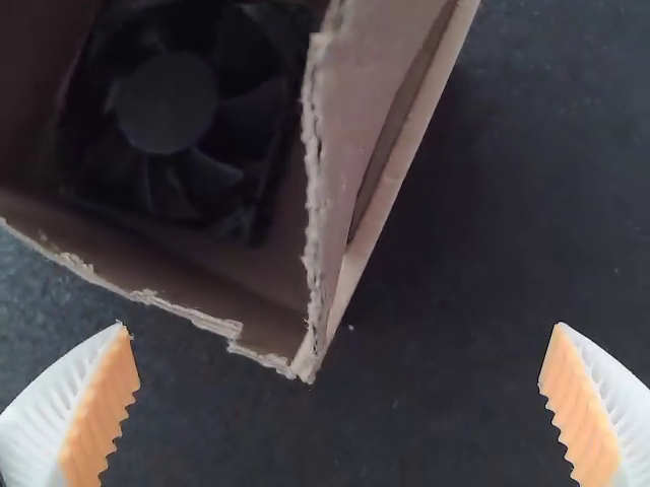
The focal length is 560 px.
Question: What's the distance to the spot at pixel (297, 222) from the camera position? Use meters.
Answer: It's 0.226 meters away.

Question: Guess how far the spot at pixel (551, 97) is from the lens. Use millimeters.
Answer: Approximately 219 millimeters.

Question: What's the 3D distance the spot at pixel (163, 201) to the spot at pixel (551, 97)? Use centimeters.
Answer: About 16.9 centimeters.

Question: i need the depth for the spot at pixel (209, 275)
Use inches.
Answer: About 8.6 inches.

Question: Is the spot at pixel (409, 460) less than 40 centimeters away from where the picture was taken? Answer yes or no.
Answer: yes

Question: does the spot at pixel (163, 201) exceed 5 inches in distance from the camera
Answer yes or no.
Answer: yes

